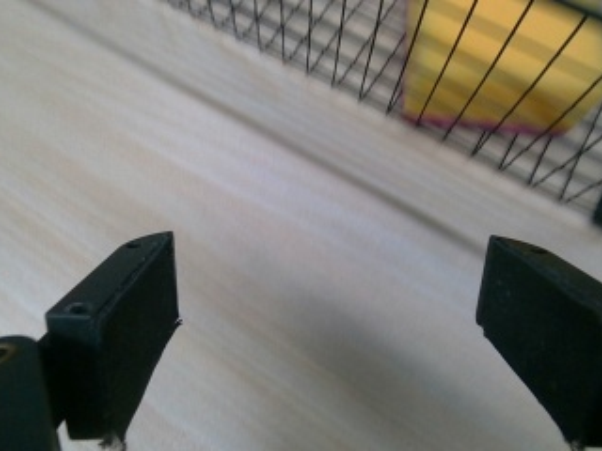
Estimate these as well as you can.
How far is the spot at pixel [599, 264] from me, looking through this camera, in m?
0.158 meters

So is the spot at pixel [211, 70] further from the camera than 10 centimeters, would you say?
Yep

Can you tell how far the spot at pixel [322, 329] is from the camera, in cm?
15.0 centimeters

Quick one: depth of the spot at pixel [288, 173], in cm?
17.0 centimeters

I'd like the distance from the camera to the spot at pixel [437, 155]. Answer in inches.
6.8 inches

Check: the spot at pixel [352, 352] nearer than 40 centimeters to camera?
Yep

